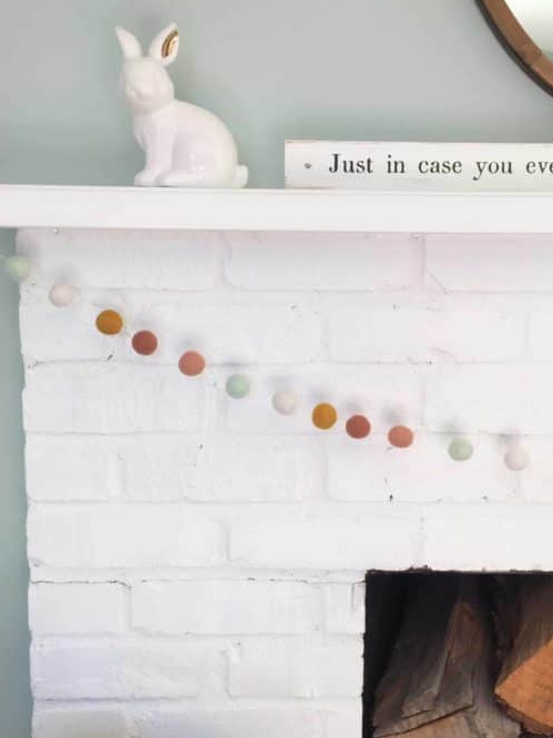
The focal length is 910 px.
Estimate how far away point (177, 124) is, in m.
0.88
